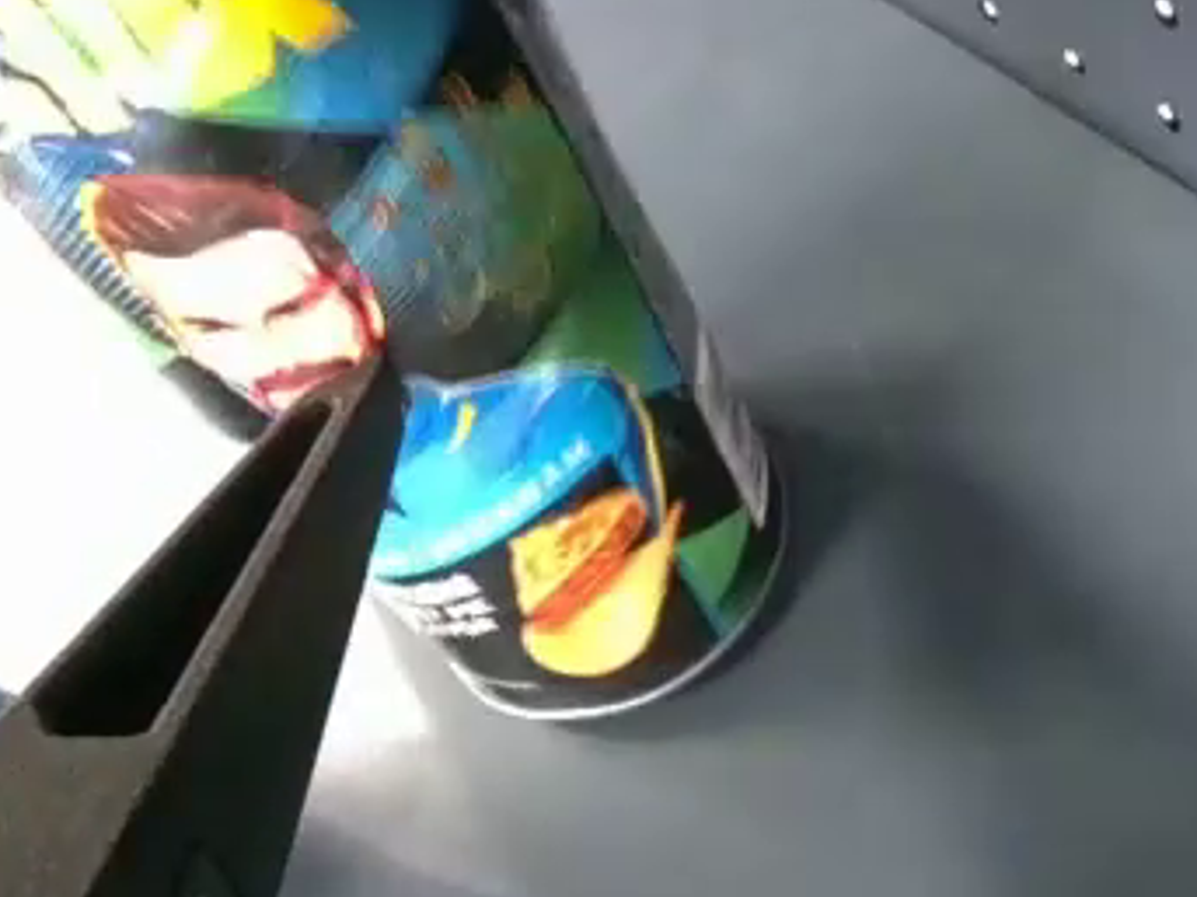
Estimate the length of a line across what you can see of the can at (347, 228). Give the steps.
Real size ≈ 5.5 cm
Edge pixels: (186, 365), (557, 53)
Size in pixels = √((557 − 186)² + (365 − 53)²) = 485 px
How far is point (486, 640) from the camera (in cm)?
16.9
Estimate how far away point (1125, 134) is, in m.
0.222
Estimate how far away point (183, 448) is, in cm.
25.9
